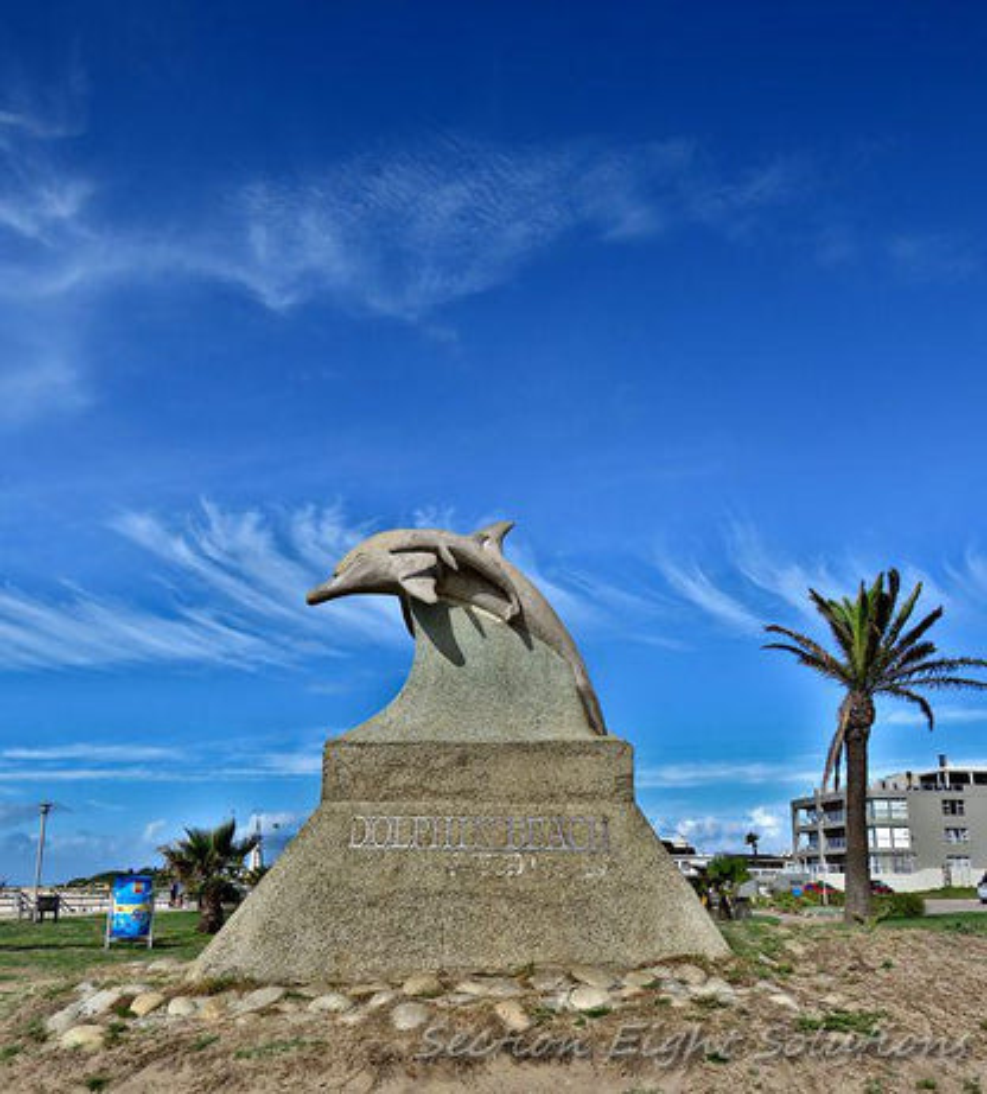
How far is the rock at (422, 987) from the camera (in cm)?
915.6
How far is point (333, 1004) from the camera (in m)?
8.785
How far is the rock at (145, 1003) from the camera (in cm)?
919.5
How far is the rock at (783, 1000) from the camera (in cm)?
878.1
